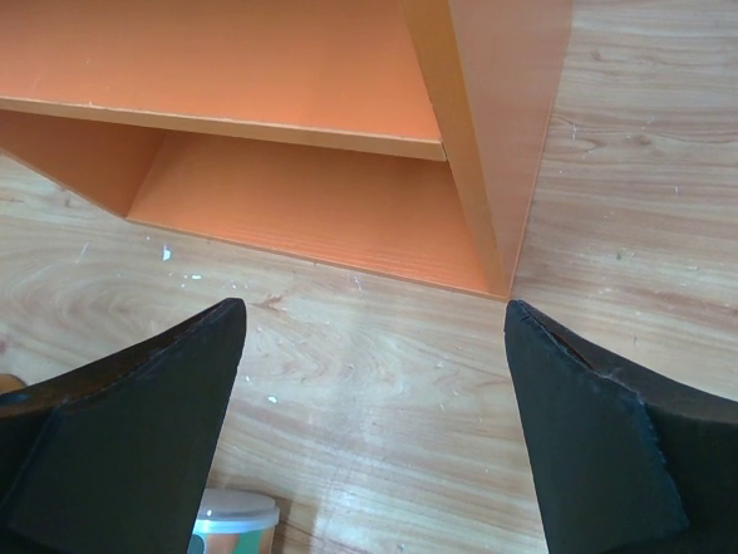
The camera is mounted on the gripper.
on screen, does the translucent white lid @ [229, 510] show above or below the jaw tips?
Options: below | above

below

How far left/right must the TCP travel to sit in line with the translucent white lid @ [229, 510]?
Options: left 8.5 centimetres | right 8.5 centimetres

left 8.5 centimetres

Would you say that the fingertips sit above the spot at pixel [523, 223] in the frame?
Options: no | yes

no

